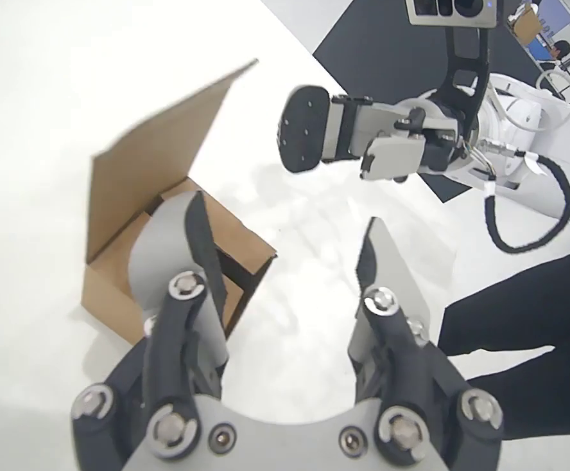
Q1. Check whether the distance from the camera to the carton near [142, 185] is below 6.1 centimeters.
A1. No

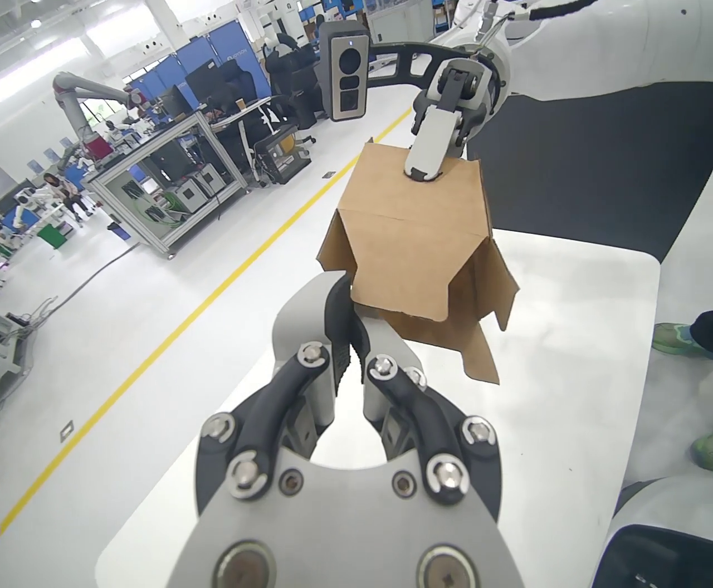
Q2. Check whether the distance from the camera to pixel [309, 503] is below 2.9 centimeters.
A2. No

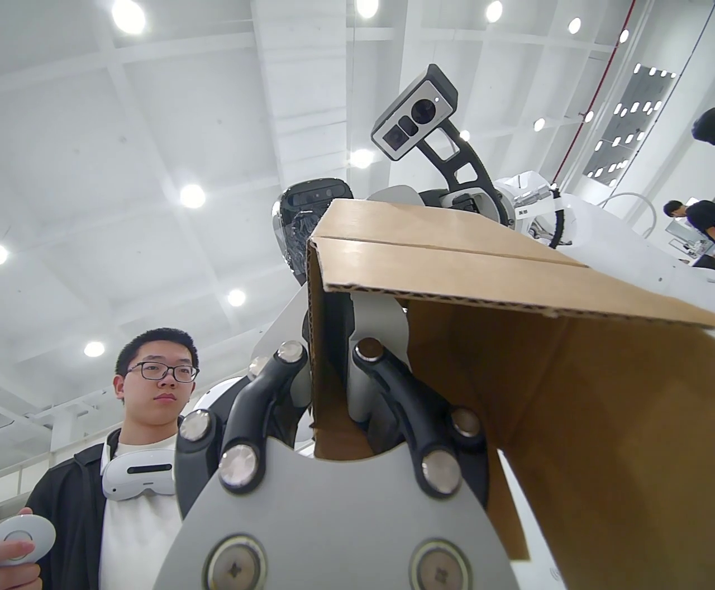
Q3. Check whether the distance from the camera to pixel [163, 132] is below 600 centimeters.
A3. Yes

